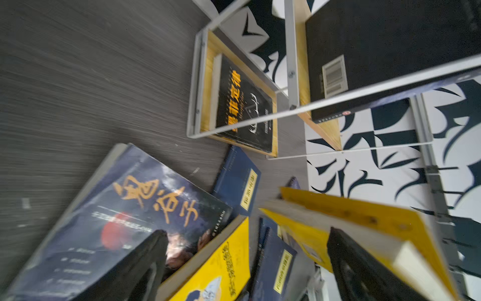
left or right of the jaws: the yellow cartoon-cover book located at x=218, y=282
left
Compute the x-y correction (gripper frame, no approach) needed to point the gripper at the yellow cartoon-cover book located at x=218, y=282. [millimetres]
left by 47; down by 239
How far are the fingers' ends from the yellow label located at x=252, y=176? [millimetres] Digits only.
342
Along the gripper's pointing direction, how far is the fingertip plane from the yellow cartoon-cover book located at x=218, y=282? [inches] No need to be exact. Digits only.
4
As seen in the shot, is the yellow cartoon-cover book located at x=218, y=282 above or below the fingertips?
below
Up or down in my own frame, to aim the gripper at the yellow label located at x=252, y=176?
down
